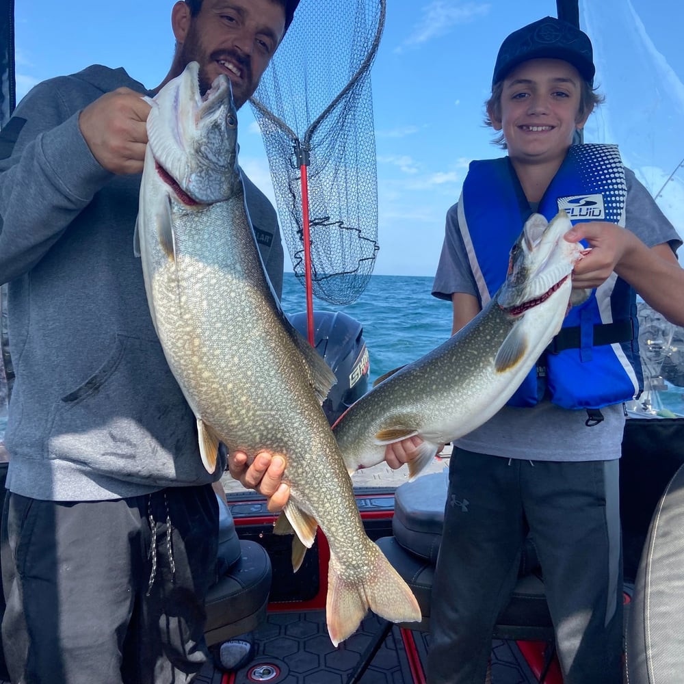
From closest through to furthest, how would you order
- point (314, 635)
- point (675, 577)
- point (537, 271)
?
point (675, 577)
point (537, 271)
point (314, 635)

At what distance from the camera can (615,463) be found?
2494 mm

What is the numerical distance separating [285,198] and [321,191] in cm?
33

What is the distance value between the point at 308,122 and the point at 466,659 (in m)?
3.73

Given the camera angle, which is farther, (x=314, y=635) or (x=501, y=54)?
(x=314, y=635)

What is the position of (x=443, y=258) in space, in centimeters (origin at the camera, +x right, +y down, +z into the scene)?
(57, -46, 298)

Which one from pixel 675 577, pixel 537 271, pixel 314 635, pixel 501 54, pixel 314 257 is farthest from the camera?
pixel 314 257

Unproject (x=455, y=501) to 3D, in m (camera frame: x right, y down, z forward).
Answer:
(0.57, 0.80, 2.67)

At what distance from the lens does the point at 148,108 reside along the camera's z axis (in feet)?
5.43

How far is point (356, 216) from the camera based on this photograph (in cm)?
505

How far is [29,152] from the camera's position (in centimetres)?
170

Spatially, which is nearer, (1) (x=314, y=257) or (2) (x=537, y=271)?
(2) (x=537, y=271)

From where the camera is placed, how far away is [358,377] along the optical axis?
189 inches

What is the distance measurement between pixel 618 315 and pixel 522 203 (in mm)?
765

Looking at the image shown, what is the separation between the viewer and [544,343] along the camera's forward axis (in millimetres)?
2270

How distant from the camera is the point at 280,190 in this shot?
15.4 feet

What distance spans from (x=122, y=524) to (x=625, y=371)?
2.27m

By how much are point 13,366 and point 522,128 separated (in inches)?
101

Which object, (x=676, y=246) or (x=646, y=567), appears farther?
(x=676, y=246)

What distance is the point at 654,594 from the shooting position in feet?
5.90

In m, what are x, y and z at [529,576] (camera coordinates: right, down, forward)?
(0.99, 1.24, 2.81)

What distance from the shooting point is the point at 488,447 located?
2.59 metres

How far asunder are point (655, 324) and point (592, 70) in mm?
1979
